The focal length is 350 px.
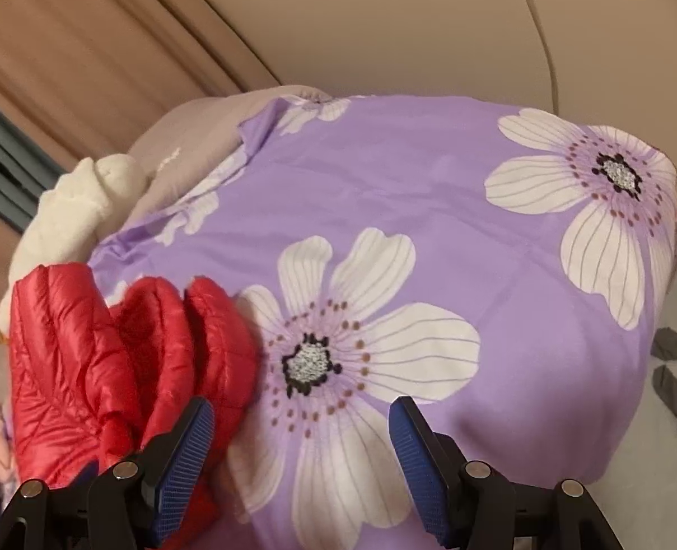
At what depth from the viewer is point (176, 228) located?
0.543 m

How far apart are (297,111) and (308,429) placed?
539 millimetres

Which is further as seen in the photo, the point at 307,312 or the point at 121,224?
the point at 121,224

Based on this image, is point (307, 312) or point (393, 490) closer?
point (393, 490)

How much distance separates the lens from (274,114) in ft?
1.884

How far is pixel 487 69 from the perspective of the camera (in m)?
0.603

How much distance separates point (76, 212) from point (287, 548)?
717 mm

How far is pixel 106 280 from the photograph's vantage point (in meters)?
0.568

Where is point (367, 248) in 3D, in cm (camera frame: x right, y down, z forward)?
(2.3, -2.1, 27.2)

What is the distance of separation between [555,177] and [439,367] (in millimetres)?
170

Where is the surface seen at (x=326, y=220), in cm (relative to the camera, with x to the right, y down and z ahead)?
(-1.1, -5.2, 32.7)

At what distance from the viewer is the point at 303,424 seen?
208mm

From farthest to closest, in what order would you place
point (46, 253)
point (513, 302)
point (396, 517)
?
1. point (46, 253)
2. point (513, 302)
3. point (396, 517)

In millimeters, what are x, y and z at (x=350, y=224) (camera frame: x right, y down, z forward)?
(11, -45, 303)

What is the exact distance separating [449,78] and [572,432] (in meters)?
0.815

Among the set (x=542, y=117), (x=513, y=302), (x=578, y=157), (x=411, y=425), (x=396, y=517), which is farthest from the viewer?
(x=542, y=117)

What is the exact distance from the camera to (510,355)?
16.8cm

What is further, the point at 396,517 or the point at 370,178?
the point at 370,178

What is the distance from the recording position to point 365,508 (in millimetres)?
156

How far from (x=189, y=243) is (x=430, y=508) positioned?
0.490 m

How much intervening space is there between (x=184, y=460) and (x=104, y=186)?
711 mm

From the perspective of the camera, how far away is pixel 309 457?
0.191 m

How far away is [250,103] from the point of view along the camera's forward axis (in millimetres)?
627
